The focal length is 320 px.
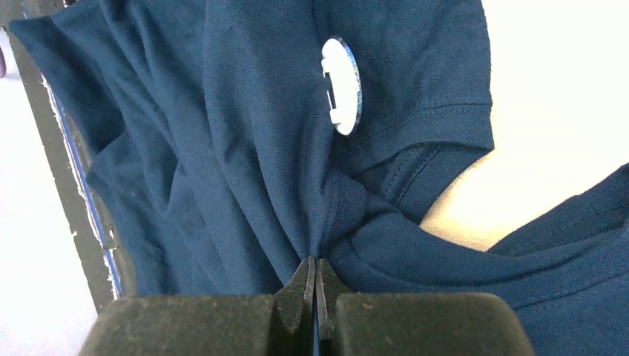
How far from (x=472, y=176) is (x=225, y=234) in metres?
0.132

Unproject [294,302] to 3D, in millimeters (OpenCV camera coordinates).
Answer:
(-7, 32, 86)

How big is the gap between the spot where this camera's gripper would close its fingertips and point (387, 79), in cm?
9.0

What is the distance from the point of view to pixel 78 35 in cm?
24.5

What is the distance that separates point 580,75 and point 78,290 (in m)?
0.442

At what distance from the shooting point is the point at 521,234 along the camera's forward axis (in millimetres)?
131

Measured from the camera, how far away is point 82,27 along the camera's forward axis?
24.3 centimetres

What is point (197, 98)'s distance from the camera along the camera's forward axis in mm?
193

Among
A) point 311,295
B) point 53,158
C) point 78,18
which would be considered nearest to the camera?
point 311,295

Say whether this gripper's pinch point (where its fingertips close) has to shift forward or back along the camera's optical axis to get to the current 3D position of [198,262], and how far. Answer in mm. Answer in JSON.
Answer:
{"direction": "forward", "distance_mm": 75}

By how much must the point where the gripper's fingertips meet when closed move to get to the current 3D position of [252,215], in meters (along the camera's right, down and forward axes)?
(-0.029, -0.020, 0.003)

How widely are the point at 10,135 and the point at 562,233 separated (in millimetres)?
511

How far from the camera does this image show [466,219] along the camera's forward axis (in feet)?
0.485

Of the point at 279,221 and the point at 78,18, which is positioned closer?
the point at 279,221

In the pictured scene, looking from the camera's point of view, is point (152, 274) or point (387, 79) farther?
point (152, 274)

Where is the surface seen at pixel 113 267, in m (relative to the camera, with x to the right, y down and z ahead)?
(-0.193, 0.079, 0.296)

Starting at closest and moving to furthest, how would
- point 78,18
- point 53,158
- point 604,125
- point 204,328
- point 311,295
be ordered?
point 204,328 < point 311,295 < point 604,125 < point 78,18 < point 53,158

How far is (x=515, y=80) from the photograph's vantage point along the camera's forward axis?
0.431 ft

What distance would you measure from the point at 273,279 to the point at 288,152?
0.081 m

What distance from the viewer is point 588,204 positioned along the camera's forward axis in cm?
11.9

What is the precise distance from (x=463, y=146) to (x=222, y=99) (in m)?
0.107

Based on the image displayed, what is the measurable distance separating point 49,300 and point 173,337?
0.476 meters

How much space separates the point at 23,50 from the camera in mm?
319

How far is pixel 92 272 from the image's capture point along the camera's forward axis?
31.5 cm

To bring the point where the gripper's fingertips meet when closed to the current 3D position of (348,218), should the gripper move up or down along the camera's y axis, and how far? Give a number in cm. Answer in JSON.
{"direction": "up", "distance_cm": 2.0}

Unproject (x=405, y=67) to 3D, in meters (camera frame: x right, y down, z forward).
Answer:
(0.038, -0.051, 0.144)

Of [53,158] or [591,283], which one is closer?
[591,283]
